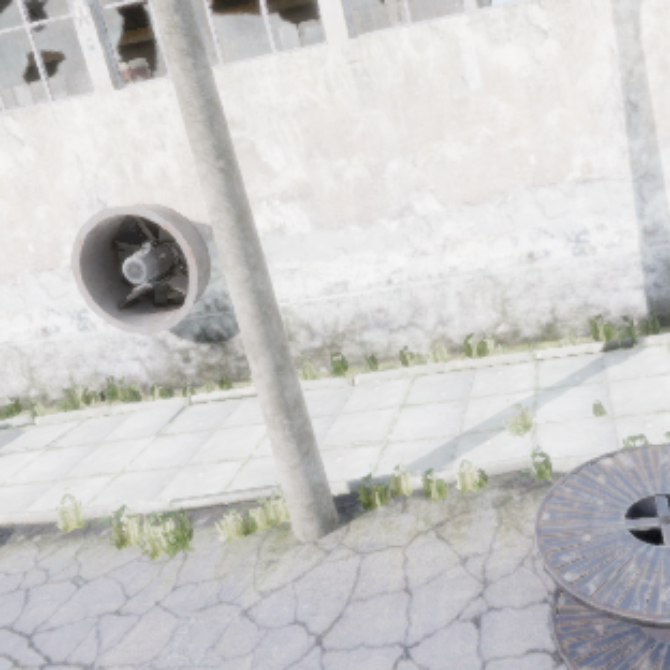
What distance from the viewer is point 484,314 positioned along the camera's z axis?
1129 centimetres

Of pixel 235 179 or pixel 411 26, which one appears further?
pixel 411 26

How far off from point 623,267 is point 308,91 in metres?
5.77

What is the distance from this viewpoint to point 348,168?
1103 cm

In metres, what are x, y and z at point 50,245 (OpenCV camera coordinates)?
(-4.89, -1.70, 13.24)

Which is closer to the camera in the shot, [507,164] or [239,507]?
[239,507]

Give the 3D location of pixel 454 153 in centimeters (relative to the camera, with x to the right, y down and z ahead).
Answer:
(189, -287, 1041)

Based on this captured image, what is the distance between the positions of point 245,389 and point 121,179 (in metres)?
4.16

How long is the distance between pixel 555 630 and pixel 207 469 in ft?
19.0

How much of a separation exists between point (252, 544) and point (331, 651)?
2096 millimetres

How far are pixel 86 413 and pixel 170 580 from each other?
604 centimetres

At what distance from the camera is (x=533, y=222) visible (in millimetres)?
10440

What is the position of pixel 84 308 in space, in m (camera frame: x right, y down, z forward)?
(-4.36, -0.61, 13.54)

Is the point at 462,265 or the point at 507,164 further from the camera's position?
the point at 462,265

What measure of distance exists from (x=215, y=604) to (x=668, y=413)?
5489 mm

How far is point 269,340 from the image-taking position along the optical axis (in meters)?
7.34

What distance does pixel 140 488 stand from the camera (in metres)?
10.4

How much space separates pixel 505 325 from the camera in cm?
1125

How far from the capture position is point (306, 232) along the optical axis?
1168cm

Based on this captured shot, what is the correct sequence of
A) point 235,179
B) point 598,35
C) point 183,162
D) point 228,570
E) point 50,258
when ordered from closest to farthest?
point 235,179
point 228,570
point 598,35
point 183,162
point 50,258

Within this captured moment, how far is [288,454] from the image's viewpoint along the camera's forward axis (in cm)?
772

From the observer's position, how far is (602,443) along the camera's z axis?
26.2 ft

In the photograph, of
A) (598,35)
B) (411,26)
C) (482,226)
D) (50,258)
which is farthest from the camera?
(50,258)
